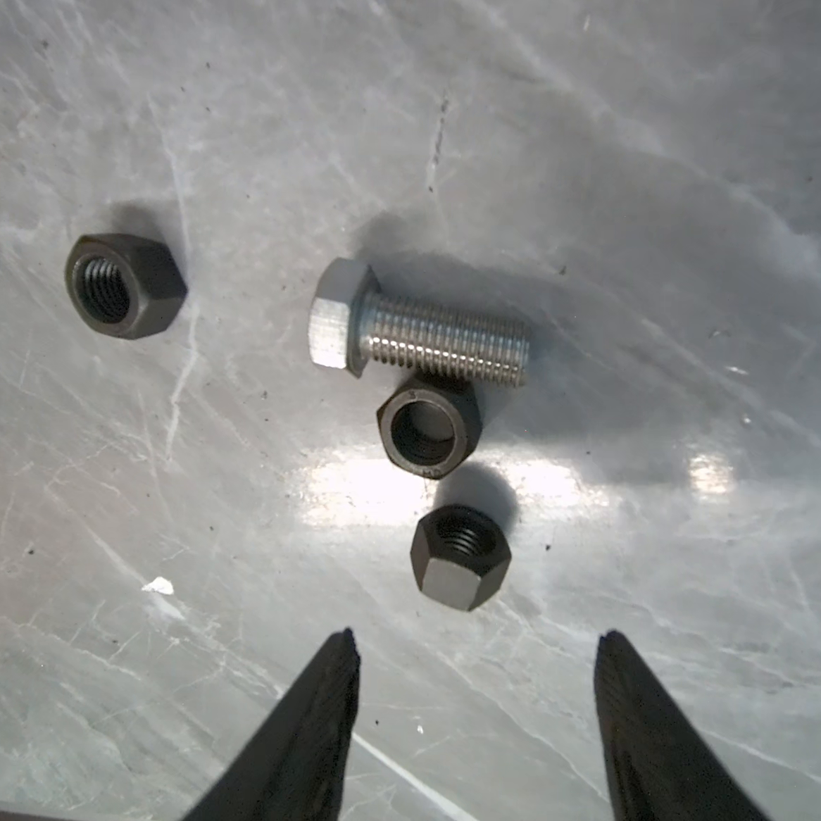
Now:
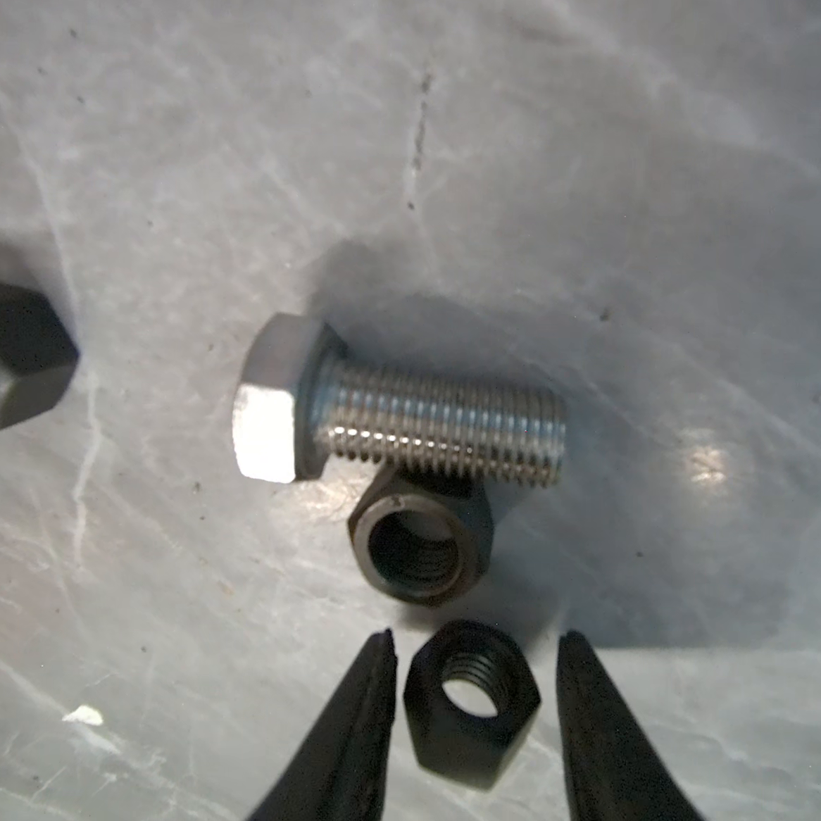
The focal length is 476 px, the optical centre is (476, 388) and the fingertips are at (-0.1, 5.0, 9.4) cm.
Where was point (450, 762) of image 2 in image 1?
[442, 587]
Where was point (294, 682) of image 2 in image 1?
[326, 557]
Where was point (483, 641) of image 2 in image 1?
[470, 518]
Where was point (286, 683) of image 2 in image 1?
[320, 557]
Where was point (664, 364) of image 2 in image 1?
[604, 307]
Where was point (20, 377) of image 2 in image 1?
[153, 301]
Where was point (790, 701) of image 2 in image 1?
[701, 576]
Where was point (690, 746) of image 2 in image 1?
[628, 614]
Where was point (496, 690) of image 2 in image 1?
[477, 547]
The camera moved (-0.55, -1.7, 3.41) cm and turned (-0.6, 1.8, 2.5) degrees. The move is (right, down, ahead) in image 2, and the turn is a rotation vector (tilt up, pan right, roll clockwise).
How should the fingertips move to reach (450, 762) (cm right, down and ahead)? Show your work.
Same point in image 1: (442, 587)
Lens distortion: small
Without the rotation = (442, 587) rotated by (0.6, -1.8, -2.5) degrees = (436, 583)
Shift in y = 583 - 762 = -179 px
Pixels from centre = 583 - 388 = 195 px
Depth = (focal length * move down - pixels from centre * move ahead) / shift = (476 * (-1.7) - 195 * 3.41) / (-179) = (-809.2 - 664.95) / (-179) = -1474.15 / (-179) = 8.2 cm
Right of the camera: about -0.4 cm
Down from the camera: about 6.1 cm
Offset = (right, down, depth) - fingertips = (-0.4, 6.1, 8.2) - (-0.1, 5.0, 9.4) = (-0.3, 1.1, -1.2) cm
Would the fingertips close on that exact spot? yes
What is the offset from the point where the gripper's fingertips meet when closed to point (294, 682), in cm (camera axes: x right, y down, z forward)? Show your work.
Same point in image 1: (326, 557)
Lens distortion: small
Without the rotation = (326, 557) rotated by (0.6, -1.8, -2.5) degrees = (317, 560)
Shift in y = 560 - 682 = -122 px
Pixels from centre = 560 - 388 = 172 px
Depth = (focal length * move down - pixels from centre * move ahead) / shift = (476 * (-1.7) - 172 * 3.41) / (-122) = (-809.2 - 586.52) / (-122) = -1395.72 / (-122) = 11.4 cm
Right of the camera: about -4.4 cm
Down from the camera: about 6.6 cm
Offset = (right, down, depth) - fingertips = (-4.4, 6.6, 11.4) - (-0.1, 5.0, 9.4) = (-4.3, 1.6, 2.0) cm
Would the fingertips close on that exact spot? no
